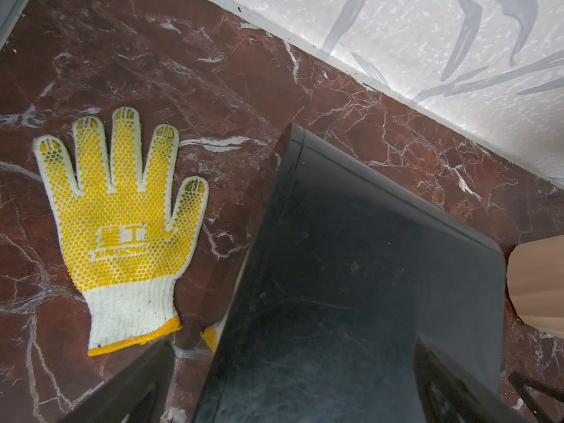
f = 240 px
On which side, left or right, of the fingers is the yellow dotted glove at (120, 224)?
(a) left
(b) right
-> a
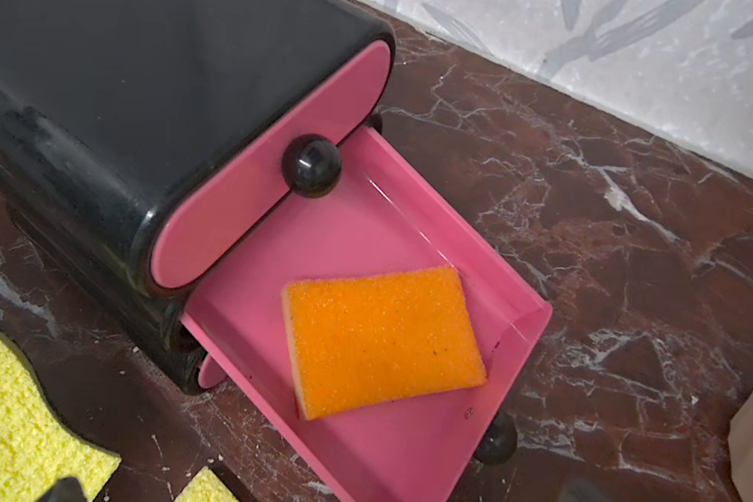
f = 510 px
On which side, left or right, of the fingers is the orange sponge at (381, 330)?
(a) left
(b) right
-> b
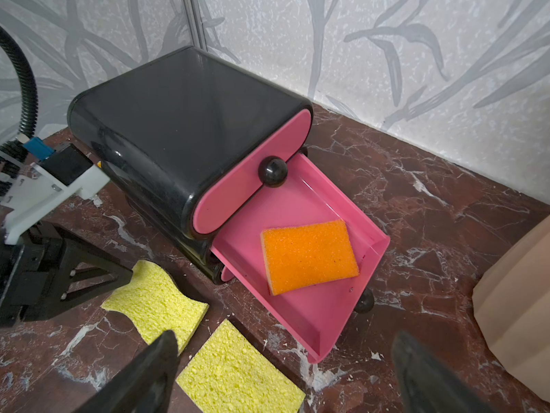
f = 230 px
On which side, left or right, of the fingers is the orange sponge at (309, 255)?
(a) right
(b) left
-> a
